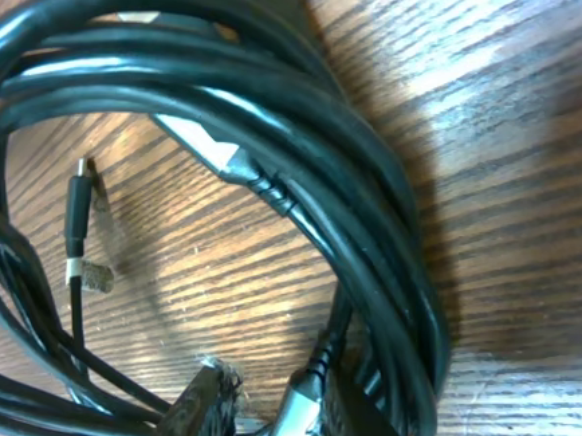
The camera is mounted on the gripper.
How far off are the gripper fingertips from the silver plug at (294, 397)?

0.4 in, roughly.

